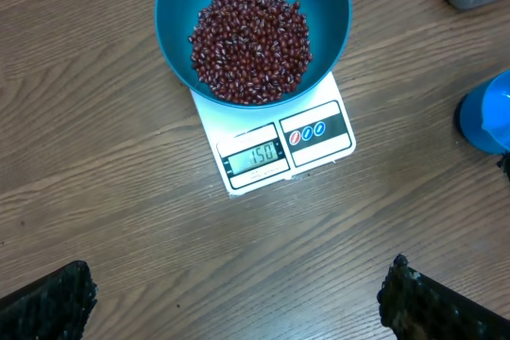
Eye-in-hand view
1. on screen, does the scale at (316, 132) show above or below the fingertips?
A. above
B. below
A. above
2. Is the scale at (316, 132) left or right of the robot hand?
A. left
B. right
B. right
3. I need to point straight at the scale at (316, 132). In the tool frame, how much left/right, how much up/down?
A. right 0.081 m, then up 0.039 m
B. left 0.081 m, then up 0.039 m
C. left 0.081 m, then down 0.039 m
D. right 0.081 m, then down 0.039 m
D. right 0.081 m, then down 0.039 m
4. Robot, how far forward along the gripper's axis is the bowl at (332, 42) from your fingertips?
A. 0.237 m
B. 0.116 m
A. 0.237 m
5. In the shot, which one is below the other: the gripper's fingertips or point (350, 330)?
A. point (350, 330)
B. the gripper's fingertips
A. point (350, 330)
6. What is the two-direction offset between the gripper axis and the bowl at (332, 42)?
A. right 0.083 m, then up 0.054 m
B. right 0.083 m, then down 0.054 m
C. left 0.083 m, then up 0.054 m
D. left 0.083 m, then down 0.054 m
A. right 0.083 m, then up 0.054 m
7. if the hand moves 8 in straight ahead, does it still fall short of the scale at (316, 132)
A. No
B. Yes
B. Yes
